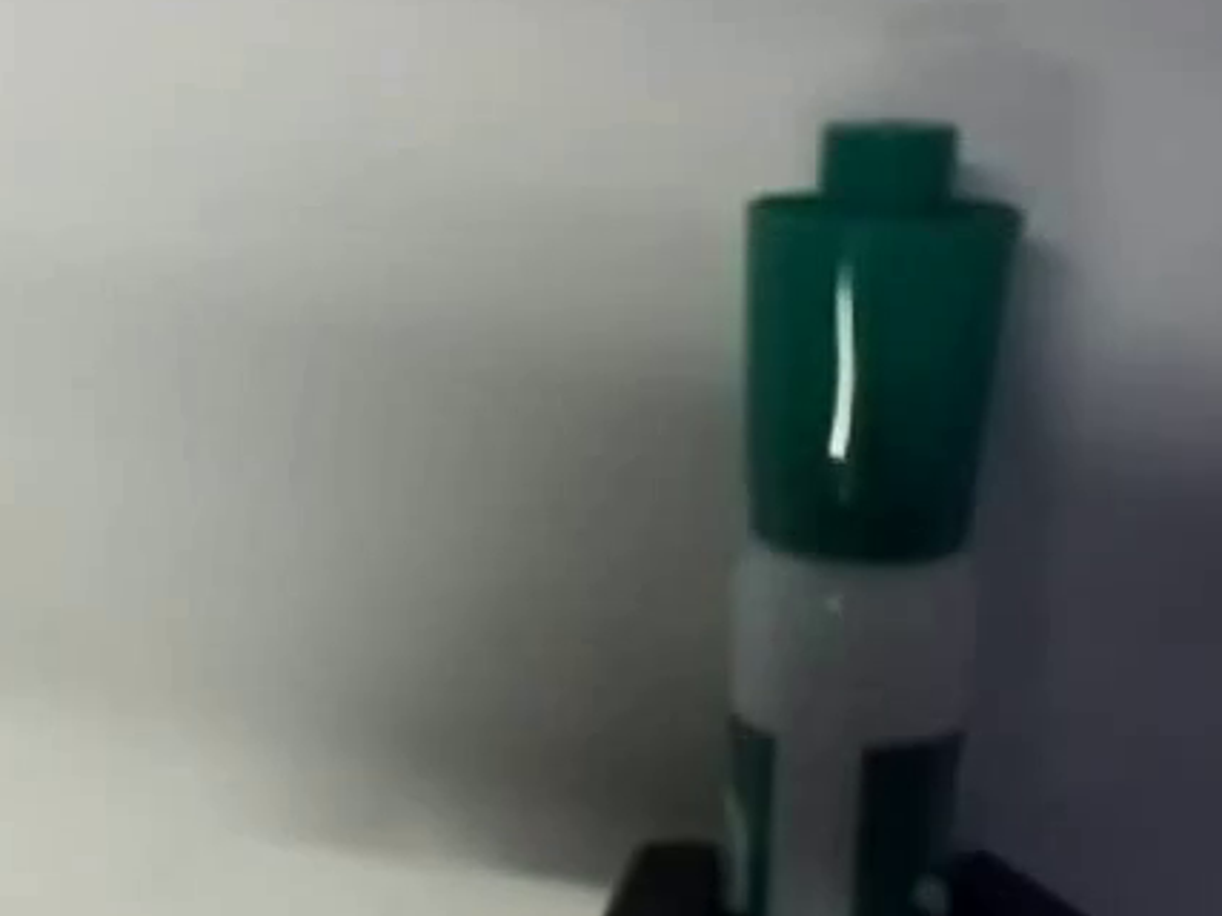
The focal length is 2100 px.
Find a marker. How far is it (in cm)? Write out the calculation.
Pixel: (877, 256)
Edges: (730, 747), (955, 771)
Size in pixels = sqrt((955 - 730)**2 + (771 - 747)**2) = 226 px
Real size ~ 1.6 cm
Depth = focal length * real size / size in pixels = 2100 * 1.6 / 226 = 14.9 cm
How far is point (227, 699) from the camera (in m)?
0.171
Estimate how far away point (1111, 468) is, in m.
0.159
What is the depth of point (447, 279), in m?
0.158
